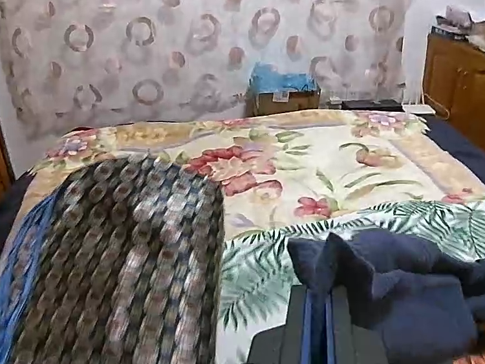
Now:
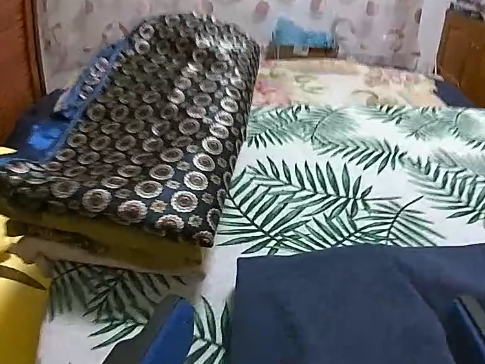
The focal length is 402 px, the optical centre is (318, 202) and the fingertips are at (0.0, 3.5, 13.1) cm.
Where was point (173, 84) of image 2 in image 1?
[112, 295]
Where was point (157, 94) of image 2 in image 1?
[94, 314]
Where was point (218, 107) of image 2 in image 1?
[172, 343]
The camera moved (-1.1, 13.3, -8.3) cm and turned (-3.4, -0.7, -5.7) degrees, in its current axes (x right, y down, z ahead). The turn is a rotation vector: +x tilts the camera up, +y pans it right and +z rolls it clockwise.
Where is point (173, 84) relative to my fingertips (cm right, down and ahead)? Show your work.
Match in image 1: (112, 295)
Lens distortion: too large to triangulate
Depth by eye ≈ 31.3 cm
Right of the camera ≈ -12.2 cm
Down from the camera ≈ -10.0 cm
Offset = (right, down, depth) − fingertips = (-12.2, -10.0, 31.3) − (0.0, 3.5, 13.1) = (-12.2, -13.5, 18.2) cm
Would closing now pinch that exact spot? no
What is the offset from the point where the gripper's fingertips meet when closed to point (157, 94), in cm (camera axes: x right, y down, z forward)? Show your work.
Match in image 1: (94, 314)
Lens distortion: too large to triangulate
Depth by eye ≈ 30.0 cm
Right of the camera ≈ -13.1 cm
Down from the camera ≈ -8.8 cm
Offset = (right, down, depth) − fingertips = (-13.1, -8.8, 30.0) − (0.0, 3.5, 13.1) = (-13.1, -12.3, 16.9) cm
Would closing now pinch that exact spot? no
